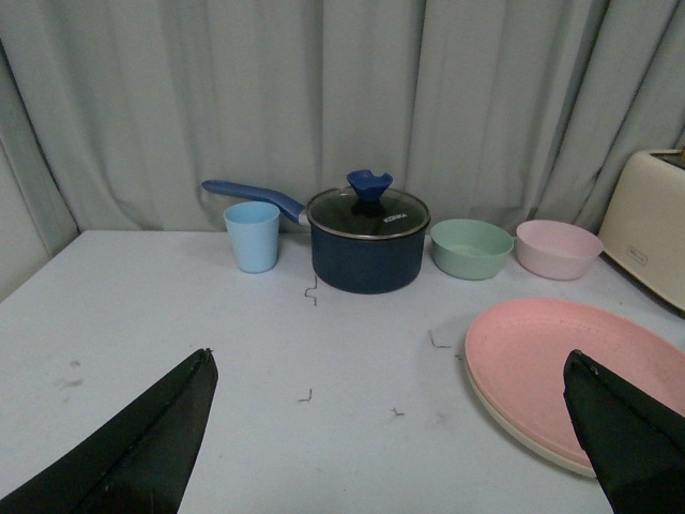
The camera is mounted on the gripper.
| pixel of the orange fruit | not in this picture |
| depth of point (246, 99) | 57.3 centimeters |
| the pink plate at (535, 359) camera depth | 45.5 centimeters |
